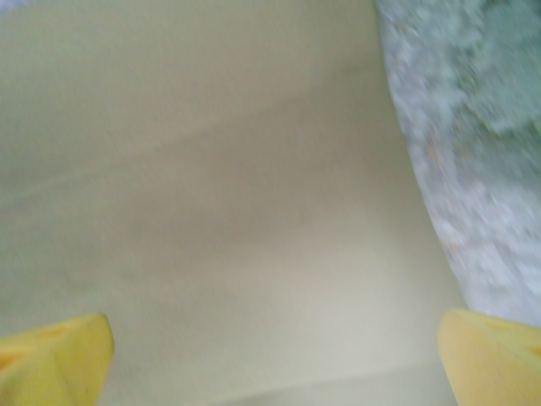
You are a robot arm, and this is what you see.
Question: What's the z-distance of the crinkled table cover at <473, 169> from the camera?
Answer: Close to 0.164 meters.

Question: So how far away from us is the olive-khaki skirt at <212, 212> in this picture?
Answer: Looks like 0.200 meters.

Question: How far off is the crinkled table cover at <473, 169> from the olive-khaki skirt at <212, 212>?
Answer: Looks like 0.143 meters.

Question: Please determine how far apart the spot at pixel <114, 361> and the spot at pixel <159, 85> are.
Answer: Roughly 0.182 meters.

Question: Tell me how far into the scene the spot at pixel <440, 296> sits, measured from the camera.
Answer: Its depth is about 0.160 meters.

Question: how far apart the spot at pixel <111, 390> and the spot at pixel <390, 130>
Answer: Around 0.226 meters, point to point.

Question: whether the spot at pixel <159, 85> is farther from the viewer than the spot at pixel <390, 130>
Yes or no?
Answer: yes

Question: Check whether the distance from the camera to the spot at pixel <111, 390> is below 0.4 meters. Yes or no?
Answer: yes

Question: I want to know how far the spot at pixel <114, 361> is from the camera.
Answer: 0.204 meters, roughly.

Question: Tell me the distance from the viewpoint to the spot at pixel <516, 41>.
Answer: Estimated at 0.167 meters.

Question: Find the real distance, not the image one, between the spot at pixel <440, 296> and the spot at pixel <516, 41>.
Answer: Approximately 0.135 meters.

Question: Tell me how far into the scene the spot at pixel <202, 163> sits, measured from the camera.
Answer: 0.207 meters or so.

